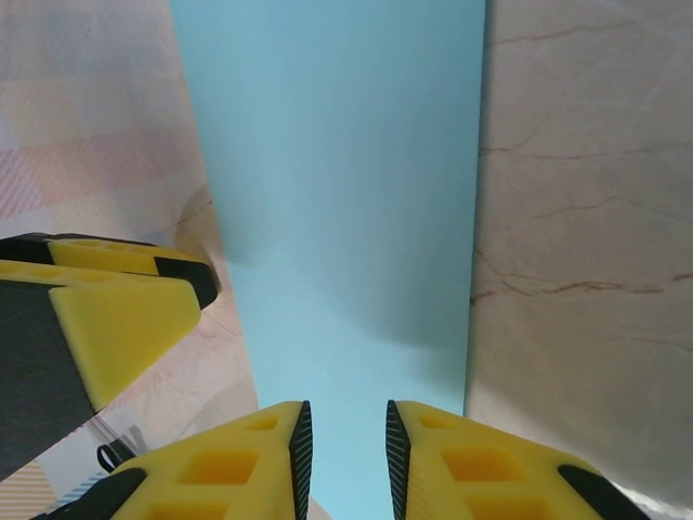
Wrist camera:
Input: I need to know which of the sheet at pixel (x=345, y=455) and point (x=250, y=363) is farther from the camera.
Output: point (x=250, y=363)
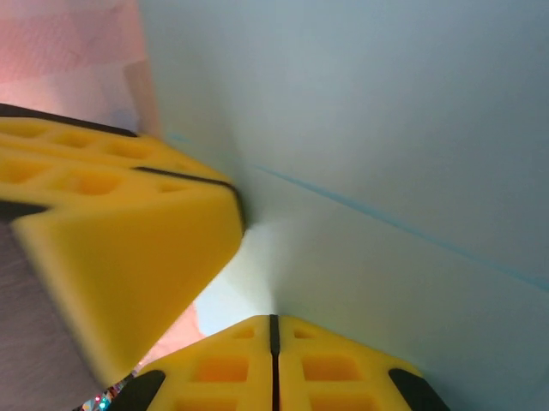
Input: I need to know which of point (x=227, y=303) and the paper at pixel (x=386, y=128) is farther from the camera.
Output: point (x=227, y=303)
